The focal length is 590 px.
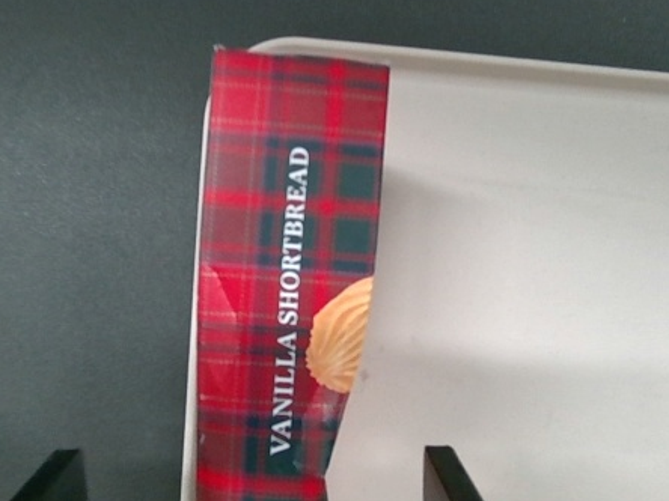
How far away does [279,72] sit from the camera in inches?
5.21

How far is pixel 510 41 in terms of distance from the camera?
0.833 ft

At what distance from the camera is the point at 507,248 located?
24.9 centimetres

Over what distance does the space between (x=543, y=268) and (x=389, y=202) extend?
0.233ft

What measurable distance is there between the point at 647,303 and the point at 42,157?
0.26 m

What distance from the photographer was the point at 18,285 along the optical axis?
0.716ft

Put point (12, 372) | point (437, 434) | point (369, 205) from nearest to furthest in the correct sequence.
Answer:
1. point (369, 205)
2. point (12, 372)
3. point (437, 434)

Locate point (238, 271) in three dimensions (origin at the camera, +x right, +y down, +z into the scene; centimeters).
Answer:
(-2.2, 0.5, 13.0)

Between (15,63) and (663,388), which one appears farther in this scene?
(663,388)

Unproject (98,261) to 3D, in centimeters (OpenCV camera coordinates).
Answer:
(-9.3, 0.4, 22.3)

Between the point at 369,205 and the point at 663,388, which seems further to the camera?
the point at 663,388

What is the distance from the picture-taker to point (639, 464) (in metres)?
0.25

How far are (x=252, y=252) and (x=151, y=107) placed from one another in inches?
4.99

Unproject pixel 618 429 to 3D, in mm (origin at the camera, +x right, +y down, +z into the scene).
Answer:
(120, 76, 253)

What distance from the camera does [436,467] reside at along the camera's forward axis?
0.13 m

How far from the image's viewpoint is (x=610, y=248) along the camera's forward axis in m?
0.26

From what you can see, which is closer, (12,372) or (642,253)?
(12,372)

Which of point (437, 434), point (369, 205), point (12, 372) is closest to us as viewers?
point (369, 205)

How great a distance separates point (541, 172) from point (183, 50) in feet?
0.51

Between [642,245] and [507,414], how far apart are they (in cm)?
9.3

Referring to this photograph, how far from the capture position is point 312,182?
133 mm

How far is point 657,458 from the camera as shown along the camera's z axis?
25.5 cm

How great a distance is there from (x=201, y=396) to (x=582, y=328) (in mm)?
183
